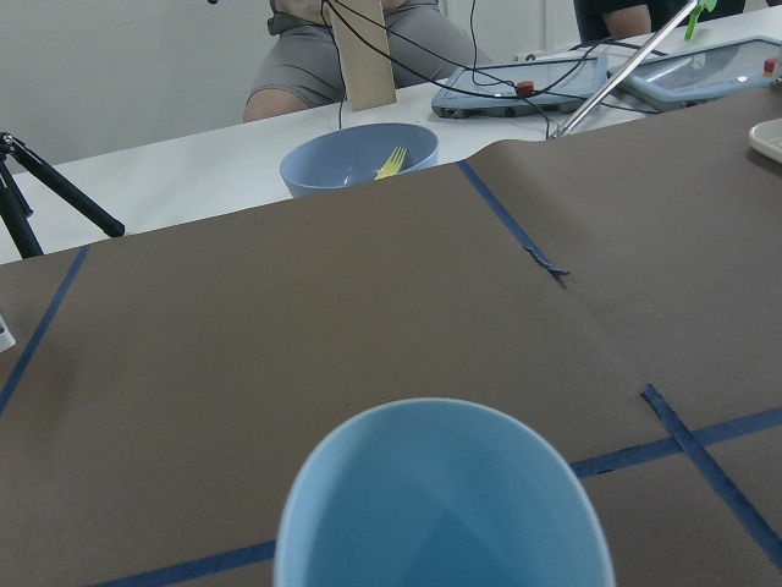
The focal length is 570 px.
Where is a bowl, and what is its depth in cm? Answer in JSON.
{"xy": [343, 158], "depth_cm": 76.0}
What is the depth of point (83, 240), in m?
0.834
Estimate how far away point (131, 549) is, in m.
0.284
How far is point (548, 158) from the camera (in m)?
0.575
